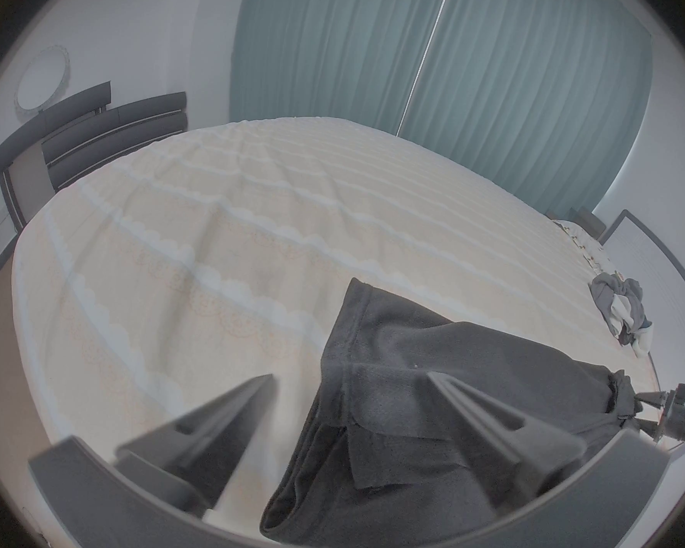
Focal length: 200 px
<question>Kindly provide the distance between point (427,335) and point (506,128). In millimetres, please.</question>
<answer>1645</answer>
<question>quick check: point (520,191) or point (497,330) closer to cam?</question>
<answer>point (497,330)</answer>
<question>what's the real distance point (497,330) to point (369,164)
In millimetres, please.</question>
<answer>383</answer>
